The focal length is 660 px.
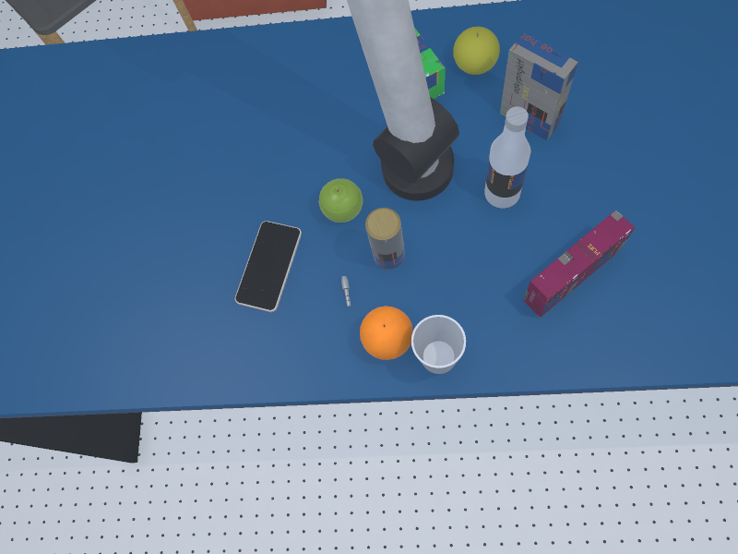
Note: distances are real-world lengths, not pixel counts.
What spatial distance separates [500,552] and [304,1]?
186.9 centimetres

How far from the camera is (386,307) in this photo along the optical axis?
3.339 feet

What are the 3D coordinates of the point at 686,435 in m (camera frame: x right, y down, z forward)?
(0.844, 0.420, 1.767)

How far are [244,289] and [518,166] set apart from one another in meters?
0.484

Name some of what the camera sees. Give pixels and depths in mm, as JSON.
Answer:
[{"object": "can", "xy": [386, 237], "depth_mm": 981}, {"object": "cup", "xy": [438, 343], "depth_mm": 1051}, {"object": "box", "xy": [538, 84], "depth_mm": 1043}]

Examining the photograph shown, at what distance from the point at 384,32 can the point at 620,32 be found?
605mm

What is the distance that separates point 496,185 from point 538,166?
131 mm

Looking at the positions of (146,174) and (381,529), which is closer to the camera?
(146,174)

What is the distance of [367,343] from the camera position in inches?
39.57

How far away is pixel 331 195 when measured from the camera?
42.81 inches

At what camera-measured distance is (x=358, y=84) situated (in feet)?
4.048

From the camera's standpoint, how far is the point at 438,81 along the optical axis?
1166 mm

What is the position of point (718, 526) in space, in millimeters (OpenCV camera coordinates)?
(885, 633, 1686)

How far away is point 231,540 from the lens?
179.4cm

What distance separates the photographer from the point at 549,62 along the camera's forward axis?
3.295 feet

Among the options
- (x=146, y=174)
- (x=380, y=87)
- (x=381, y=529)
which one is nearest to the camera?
(x=380, y=87)

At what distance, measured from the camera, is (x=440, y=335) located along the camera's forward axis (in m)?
1.030

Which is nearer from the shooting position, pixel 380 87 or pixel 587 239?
pixel 380 87
